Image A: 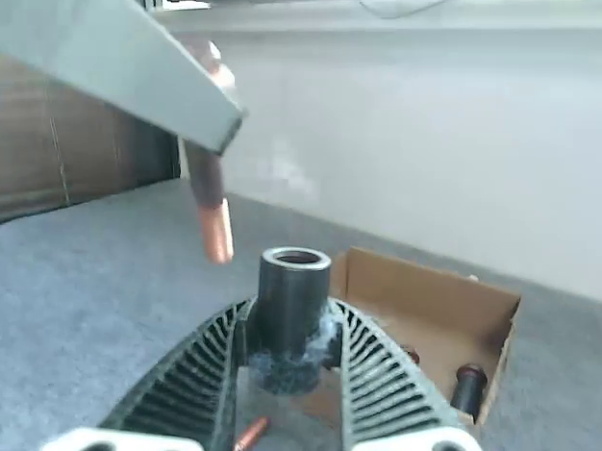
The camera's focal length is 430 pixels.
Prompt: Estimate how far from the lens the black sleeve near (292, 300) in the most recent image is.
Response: 4.1 in

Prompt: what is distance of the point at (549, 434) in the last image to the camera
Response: 10.5 in

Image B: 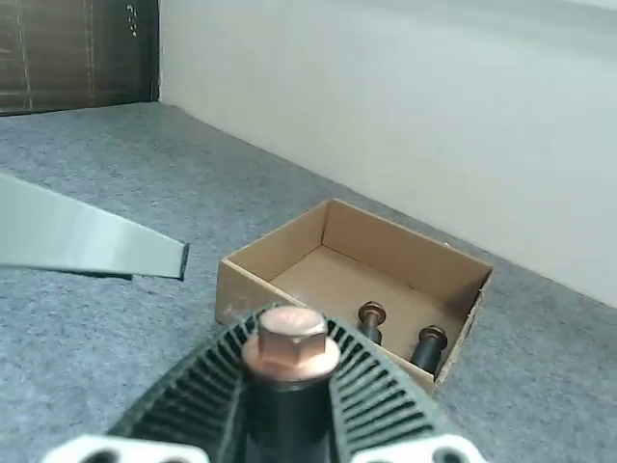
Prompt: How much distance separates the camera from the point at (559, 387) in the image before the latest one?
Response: 12.0 in

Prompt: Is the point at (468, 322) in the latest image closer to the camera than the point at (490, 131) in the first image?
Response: Yes

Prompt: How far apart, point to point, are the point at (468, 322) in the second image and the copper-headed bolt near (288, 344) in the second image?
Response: 8.1 in

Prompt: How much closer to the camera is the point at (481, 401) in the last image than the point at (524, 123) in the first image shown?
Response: 4.7 in

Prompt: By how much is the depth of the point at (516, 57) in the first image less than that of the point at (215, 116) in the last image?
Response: 10.1 in

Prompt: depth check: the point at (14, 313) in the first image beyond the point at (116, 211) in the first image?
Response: No

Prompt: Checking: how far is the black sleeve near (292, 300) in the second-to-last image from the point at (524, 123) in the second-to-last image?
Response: 15.2 in

